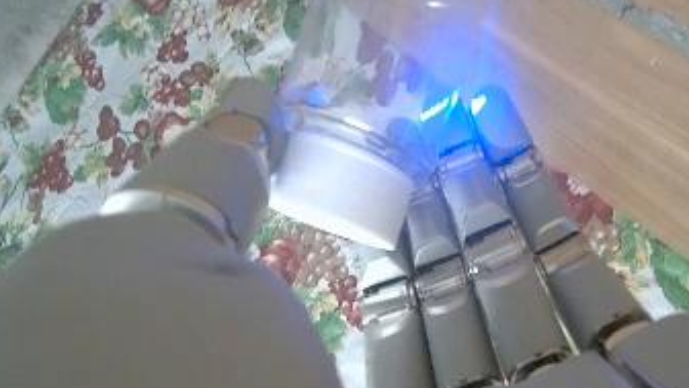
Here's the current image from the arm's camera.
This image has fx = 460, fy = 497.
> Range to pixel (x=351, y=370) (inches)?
20.0
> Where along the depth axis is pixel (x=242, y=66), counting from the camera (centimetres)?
74.1
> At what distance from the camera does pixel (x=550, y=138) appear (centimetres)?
45.4
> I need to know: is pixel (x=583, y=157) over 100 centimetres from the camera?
No
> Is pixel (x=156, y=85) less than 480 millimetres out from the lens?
No
